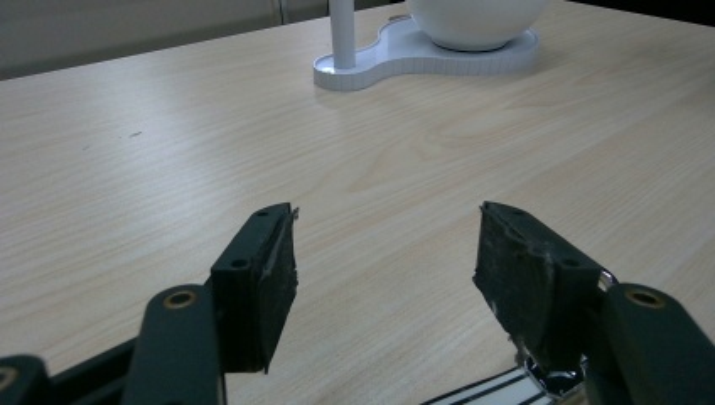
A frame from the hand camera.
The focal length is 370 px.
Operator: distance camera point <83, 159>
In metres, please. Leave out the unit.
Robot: 0.246
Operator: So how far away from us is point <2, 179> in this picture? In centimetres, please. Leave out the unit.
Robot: 22.9
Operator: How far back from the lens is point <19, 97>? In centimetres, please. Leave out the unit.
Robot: 32.2
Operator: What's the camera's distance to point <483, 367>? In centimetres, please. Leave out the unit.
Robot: 13.3
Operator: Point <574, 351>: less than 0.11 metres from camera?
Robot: yes
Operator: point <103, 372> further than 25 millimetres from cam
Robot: yes
